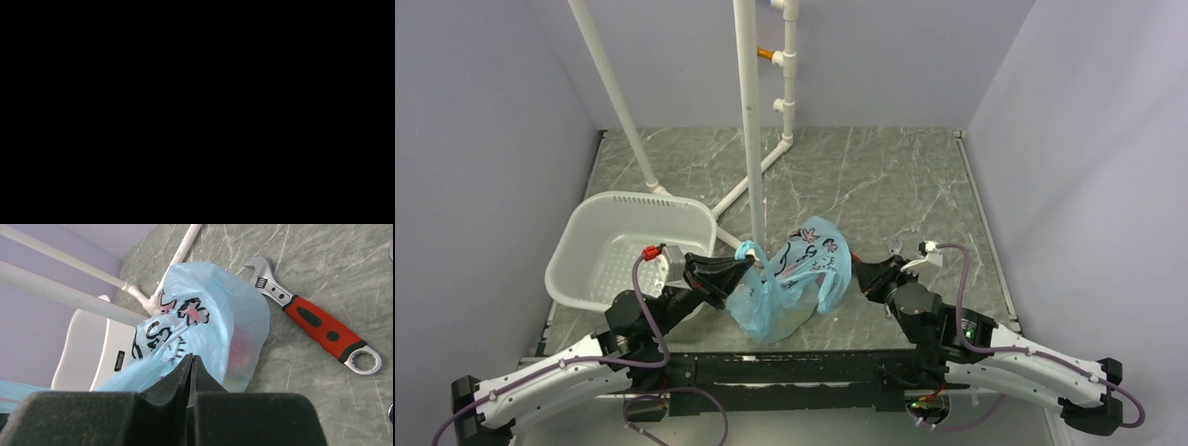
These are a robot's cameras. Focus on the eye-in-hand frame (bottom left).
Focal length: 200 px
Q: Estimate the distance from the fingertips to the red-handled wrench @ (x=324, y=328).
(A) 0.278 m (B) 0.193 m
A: B
